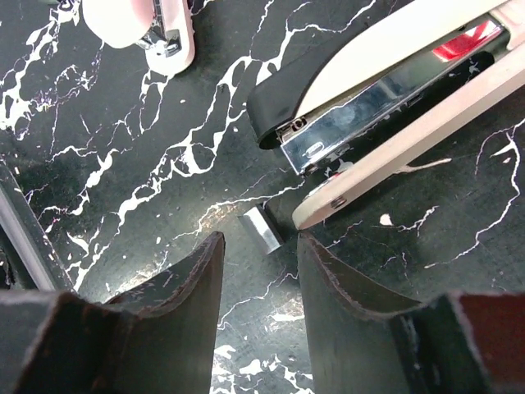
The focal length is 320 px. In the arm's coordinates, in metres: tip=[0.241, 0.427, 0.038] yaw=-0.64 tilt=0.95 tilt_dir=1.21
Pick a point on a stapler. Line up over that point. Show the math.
Stapler: pixel (329, 98)
Spot straight below the gripper: (278, 237)
Gap right in the image ≈ 0.033 m
Gap up in the image ≈ 0.062 m
Image right, in the arm's axes = (cos(yaw), sin(yaw)) = (cos(-0.64), sin(-0.64)) = (0.802, -0.597)
Image up, in the arm's axes = (-sin(yaw), cos(yaw)) = (0.597, 0.802)
Move = gap right × image right + gap up × image up = 0.033 × (0.802, -0.597) + 0.062 × (0.597, 0.802) = (0.063, 0.030) m
Goal = tip + move = (0.241, 0.427) + (0.063, 0.030) = (0.304, 0.457) m
Distance to move = √(0.063² + 0.030²) = 0.070 m
Lined up before the move (within 0.02 m)? 0.070 ≥ 0.02, so no
